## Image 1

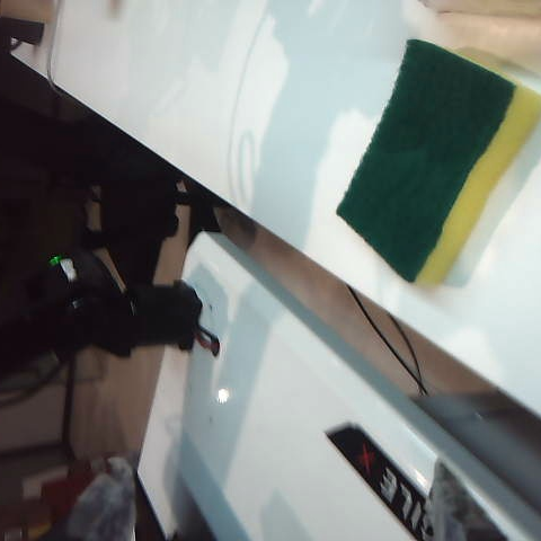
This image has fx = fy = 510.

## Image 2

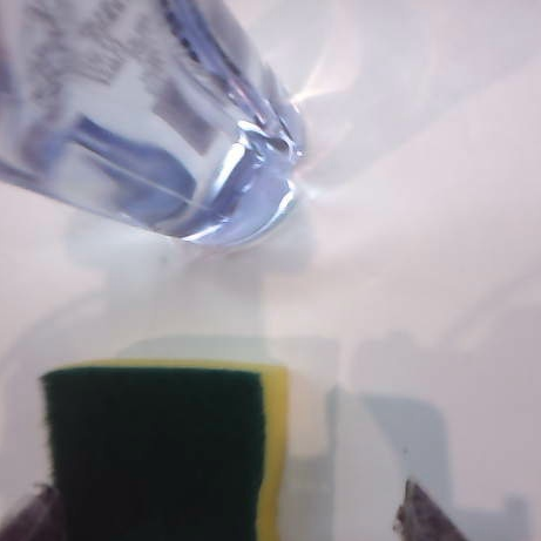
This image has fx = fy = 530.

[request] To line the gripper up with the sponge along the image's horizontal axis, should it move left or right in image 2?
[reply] Left
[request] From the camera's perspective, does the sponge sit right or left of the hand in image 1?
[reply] Right
